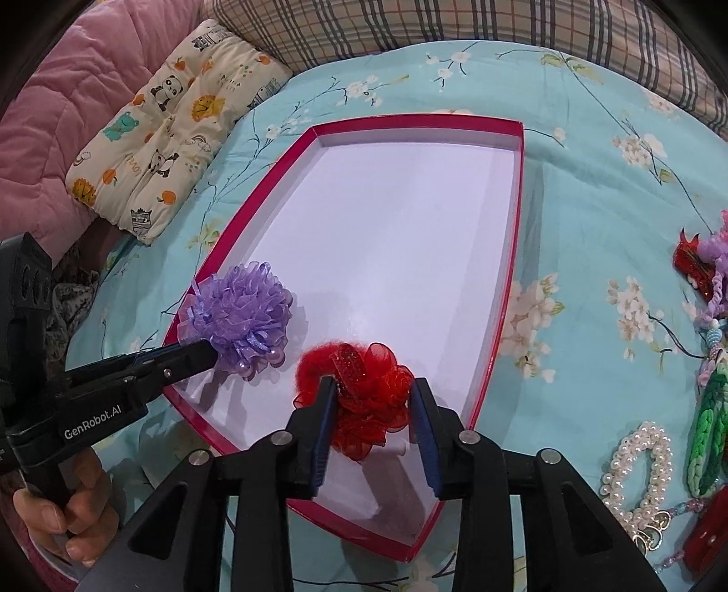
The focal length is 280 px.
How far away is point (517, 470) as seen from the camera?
6.5 centimetres

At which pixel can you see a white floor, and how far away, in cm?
[409, 243], 17.6 cm

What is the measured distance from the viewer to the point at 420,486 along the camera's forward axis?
0.113 metres

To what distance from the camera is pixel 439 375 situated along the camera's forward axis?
5.30 inches

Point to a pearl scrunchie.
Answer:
(642,474)

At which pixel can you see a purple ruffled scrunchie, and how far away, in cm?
(241, 314), 15.8 cm

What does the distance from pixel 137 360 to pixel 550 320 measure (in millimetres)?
239

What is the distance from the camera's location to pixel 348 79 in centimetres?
28.7

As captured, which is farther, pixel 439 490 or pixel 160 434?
pixel 160 434

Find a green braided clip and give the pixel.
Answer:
[709,436]

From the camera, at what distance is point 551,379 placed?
4.55 inches

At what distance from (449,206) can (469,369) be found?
112 mm

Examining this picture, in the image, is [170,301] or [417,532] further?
[170,301]

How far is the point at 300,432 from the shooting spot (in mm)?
82

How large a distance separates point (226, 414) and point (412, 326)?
13.4cm

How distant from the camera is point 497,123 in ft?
0.561

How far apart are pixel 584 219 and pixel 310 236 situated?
0.668 ft

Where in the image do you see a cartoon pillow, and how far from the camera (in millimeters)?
(168, 123), 317 millimeters

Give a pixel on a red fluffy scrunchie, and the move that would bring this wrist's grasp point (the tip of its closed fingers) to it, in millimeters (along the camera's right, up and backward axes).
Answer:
(364, 387), offset (-3, 5, 14)

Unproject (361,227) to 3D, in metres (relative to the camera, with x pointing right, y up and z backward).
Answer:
(-0.005, 0.060, -0.195)

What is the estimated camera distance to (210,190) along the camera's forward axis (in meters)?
0.317

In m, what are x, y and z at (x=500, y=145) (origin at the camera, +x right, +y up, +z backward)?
(0.110, 0.139, -0.186)

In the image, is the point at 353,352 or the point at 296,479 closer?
the point at 296,479
